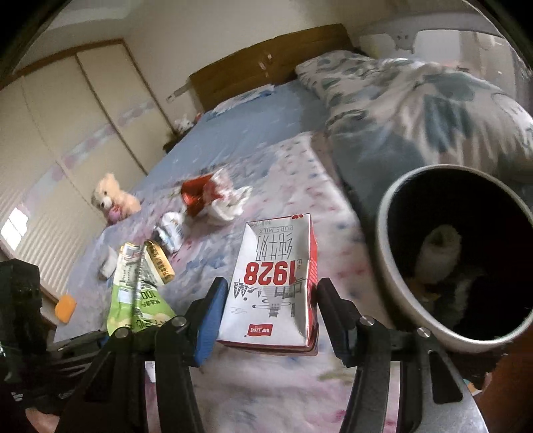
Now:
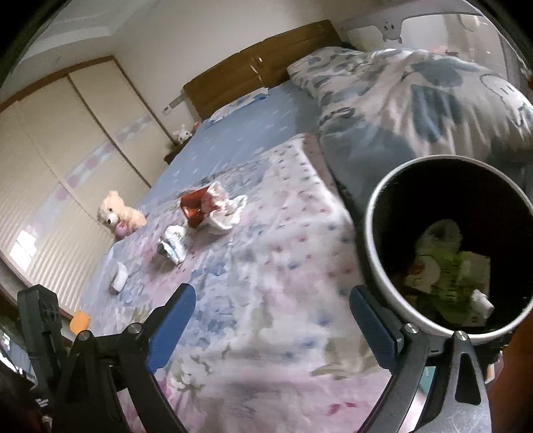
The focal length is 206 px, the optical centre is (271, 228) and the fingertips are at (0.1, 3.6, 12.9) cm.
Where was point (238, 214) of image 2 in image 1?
[241, 205]
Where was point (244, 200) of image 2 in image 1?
[248, 192]
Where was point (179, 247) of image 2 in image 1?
[175, 236]
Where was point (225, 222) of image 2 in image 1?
[227, 212]
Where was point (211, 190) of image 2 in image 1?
[216, 178]
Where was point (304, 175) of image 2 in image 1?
[312, 172]
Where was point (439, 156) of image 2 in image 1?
[450, 166]
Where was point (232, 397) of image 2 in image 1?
[229, 401]
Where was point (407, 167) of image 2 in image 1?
[419, 173]
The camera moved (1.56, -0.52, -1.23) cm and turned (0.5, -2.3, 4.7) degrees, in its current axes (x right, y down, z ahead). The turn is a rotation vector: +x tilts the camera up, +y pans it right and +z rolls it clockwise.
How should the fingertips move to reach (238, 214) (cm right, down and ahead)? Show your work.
Match in image 1: (241, 205)
Lens distortion: small
With the camera's turn undone = (241, 205) rotated by (-0.5, 2.3, -4.7) degrees = (248, 209)
Parallax in x = 248 - 238 = 10 px
Pixels from centre = 248 - 271 = -23 px
Depth = (focal length * move right - pixels from centre * move ahead) / parallax = (206 * 1.56 - (-23) * (-1.23)) / 10 = (321.36 - 28.29) / 10 = 293.07 / 10 = 29.3 cm
Right of the camera = (x - centre x) * depth / focal length = (238 - 271) * 29.3 / 206 = -4.7 cm
Down from the camera = (y - centre y) * depth / focal length = (214 - 228) * 29.3 / 206 = -2.0 cm
Offset = (right, down, depth) - fingertips = (-4.7, -2.0, 29.3) - (0.1, 3.6, 12.9) = (-4.8, -5.6, 16.4) cm
Between the fingers? no
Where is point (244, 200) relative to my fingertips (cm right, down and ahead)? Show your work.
Match in image 1: (248, 192)
Lens distortion: small
With the camera's turn undone = (248, 192) rotated by (-0.5, 2.3, -4.7) degrees = (254, 196)
Parallax in x = 254 - 244 = 10 px
Pixels from centre = 254 - 271 = -17 px
Depth = (focal length * move right - pixels from centre * move ahead) / parallax = (206 * 1.56 - (-17) * (-1.23)) / 10 = (321.36 - 20.91) / 10 = 300.45 / 10 = 30.0 cm
Right of the camera = (x - centre x) * depth / focal length = (244 - 271) * 30.0 / 206 = -3.9 cm
Down from the camera = (y - centre y) * depth / focal length = (200 - 228) * 30.0 / 206 = -4.1 cm
Offset = (right, down, depth) - fingertips = (-3.9, -4.1, 30.0) - (0.1, 3.6, 12.9) = (-4.0, -7.7, 17.1) cm
Between the fingers? no
